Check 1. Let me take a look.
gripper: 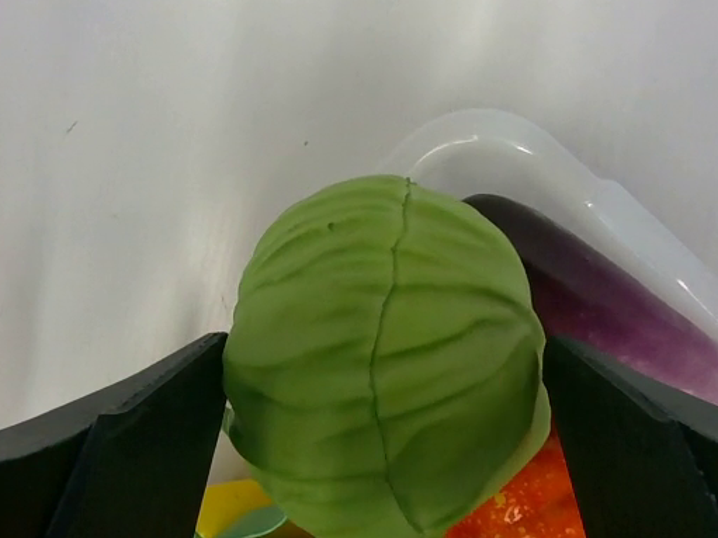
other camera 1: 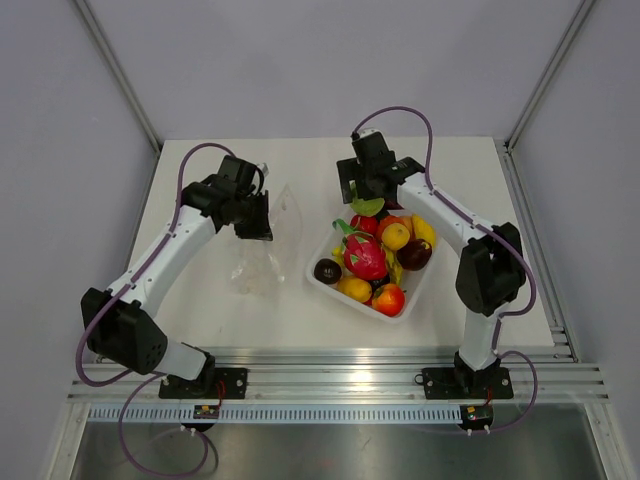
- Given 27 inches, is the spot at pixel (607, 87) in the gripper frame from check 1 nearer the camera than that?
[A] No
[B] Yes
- B
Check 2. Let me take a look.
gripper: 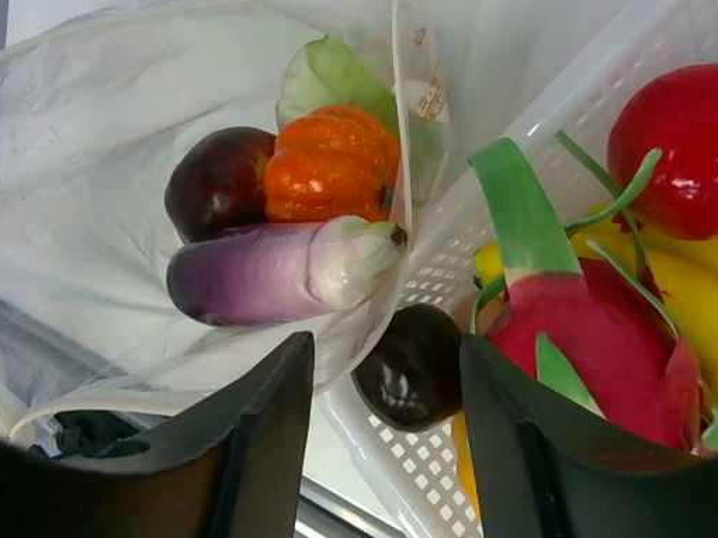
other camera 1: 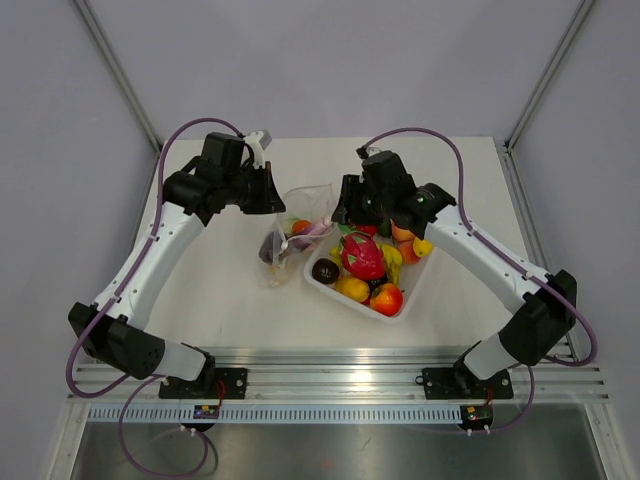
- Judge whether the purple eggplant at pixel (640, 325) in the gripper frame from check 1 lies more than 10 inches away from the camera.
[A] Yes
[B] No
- B
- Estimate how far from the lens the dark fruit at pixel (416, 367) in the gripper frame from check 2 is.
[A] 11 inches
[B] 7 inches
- A
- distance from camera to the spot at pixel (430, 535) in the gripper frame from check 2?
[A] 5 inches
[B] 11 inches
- B
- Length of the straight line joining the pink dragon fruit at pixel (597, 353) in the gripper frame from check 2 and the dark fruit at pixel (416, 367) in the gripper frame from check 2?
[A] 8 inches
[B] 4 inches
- B
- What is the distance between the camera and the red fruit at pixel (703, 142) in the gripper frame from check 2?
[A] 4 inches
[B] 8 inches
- B
